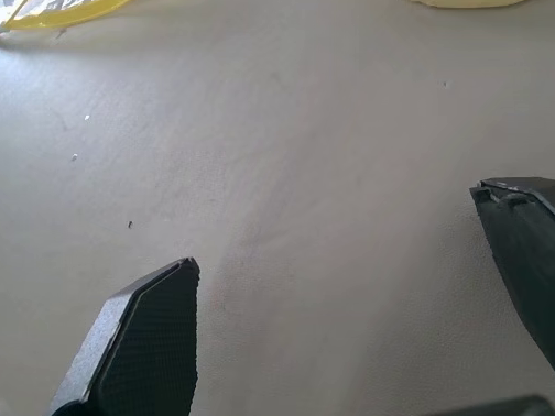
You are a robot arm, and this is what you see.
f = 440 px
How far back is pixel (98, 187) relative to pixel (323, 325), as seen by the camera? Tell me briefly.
5 centimetres more distance.
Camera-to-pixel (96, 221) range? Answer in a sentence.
It's about 16 centimetres away.
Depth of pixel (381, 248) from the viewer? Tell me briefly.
Looks like 12 centimetres.
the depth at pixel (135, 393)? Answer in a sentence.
It's roughly 7 centimetres from the lens.
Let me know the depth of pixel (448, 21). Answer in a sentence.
The camera is 13 centimetres from pixel (448, 21).
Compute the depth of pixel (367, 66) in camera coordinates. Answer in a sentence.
It's 14 centimetres away.
